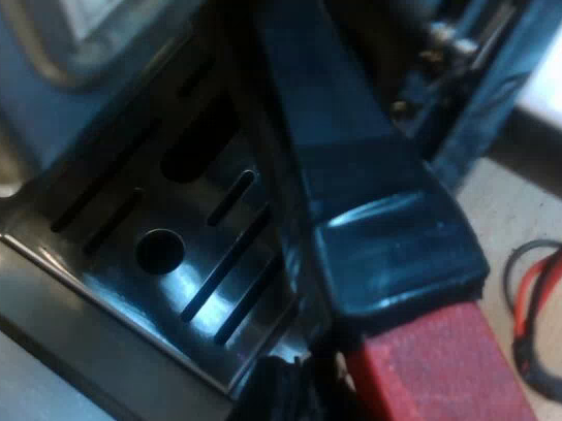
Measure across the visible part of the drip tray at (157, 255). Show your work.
Real size: about 10.9 cm
Opposite edges: (98, 138), (288, 309)
Size in pixels = sqrt((288 - 98)^2 + (309 - 138)^2) = 256 px
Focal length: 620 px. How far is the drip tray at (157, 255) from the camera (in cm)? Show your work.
Distance from the camera = focal length * real size / size in pixels = 620 * 10.9 / 256 = 26.4 cm
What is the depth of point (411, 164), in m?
0.100
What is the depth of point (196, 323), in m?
0.235
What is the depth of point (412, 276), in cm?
8.9
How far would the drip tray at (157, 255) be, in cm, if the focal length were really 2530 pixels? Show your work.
Distance from the camera = focal length * real size / size in pixels = 2530 * 10.9 / 256 = 107.7 cm
